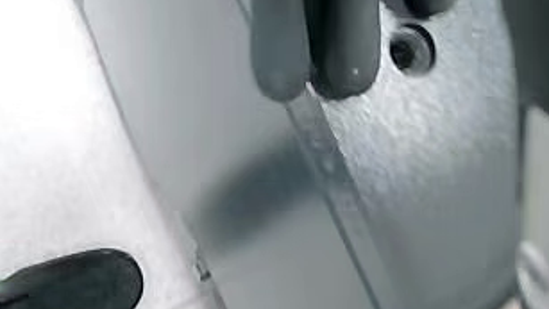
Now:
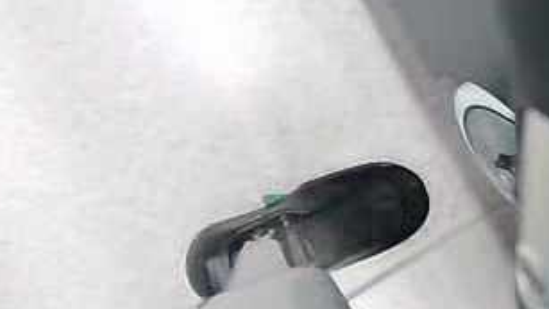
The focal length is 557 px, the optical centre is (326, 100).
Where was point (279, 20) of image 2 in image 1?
[21, 108]
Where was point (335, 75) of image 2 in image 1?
[71, 164]
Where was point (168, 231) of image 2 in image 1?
out of view
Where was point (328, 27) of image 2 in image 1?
[71, 118]
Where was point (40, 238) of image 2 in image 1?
out of view
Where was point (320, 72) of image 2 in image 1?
[57, 160]
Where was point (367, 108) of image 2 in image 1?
[100, 196]
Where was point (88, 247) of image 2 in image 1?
out of view
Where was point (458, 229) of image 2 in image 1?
out of view
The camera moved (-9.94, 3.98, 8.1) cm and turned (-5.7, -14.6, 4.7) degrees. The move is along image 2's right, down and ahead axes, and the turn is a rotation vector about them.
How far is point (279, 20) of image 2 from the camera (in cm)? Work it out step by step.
Same point in image 1: (21, 108)
Lens distortion: small
Corrected for the turn = (21, 108) rotated by (5.7, 14.6, -4.7) degrees = (185, 71)
Shift in x = 185 - 279 = -94 px
Pixels from centre = 185 - 326 = -141 px
Depth = (focal length × move right - pixels from centre × move ahead) / shift = (557 × (-9.94) - (-141) × 8.1) / (-94) = (-5536.58 - (-1142.1)) / (-94) = -4394.48 / (-94) = 46.7 cm
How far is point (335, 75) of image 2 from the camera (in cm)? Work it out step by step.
Same point in image 1: (71, 164)
Lens distortion: small
Corrected for the turn = (71, 164) rotated by (5.7, 14.6, -4.7) degrees = (232, 119)
Shift in x = 232 - 335 = -103 px
Pixels from centre = 232 - 326 = -94 px
Depth = (focal length × move right - pixels from centre × move ahead) / shift = (557 × (-9.94) - (-94) × 8.1) / (-103) = (-5536.58 - (-761.4)) / (-103) = -4775.18 / (-103) = 46.4 cm
